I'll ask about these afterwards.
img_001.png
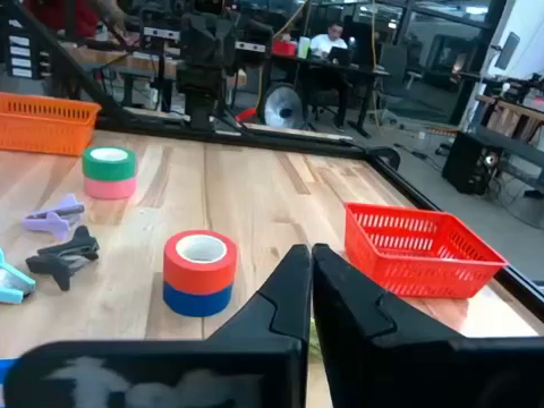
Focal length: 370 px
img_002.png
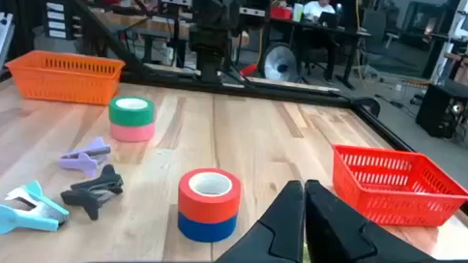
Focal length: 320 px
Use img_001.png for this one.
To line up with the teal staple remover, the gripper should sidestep left.
